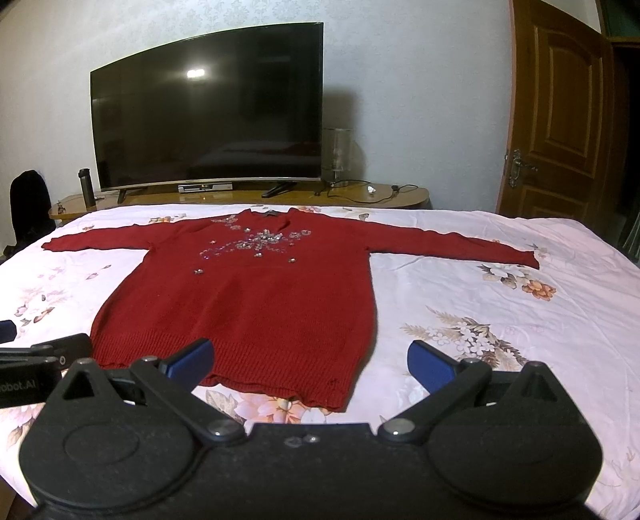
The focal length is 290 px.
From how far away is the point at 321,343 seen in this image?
1.119 ft

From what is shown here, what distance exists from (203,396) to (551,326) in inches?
19.50

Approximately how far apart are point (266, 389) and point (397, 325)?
19.2 centimetres

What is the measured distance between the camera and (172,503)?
34 millimetres

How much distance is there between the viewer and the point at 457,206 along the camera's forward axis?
1450 millimetres

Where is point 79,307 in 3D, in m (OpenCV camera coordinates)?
(-0.393, 0.060, 0.386)

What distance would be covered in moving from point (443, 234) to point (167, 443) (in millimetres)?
685

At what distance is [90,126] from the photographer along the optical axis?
133.0cm

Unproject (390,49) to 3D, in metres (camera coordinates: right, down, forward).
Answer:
(0.372, -1.063, 1.086)

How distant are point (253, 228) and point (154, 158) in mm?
930

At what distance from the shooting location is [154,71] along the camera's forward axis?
97.6 cm

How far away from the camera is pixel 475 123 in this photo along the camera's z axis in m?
1.205

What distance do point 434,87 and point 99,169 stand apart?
5.835 ft

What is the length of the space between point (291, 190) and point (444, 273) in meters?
0.902

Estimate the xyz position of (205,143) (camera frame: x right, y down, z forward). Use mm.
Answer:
(-470, -568, 1163)

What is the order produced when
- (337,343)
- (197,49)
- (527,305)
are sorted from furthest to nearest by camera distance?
(197,49)
(527,305)
(337,343)

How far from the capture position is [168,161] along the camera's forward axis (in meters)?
1.209

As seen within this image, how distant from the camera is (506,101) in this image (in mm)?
1103

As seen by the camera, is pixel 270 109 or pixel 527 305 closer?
pixel 527 305

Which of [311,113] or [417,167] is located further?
[417,167]

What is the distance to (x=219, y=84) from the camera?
101.9 cm

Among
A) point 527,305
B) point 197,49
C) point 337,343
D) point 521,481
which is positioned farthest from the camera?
point 197,49

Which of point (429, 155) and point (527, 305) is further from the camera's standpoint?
point (429, 155)
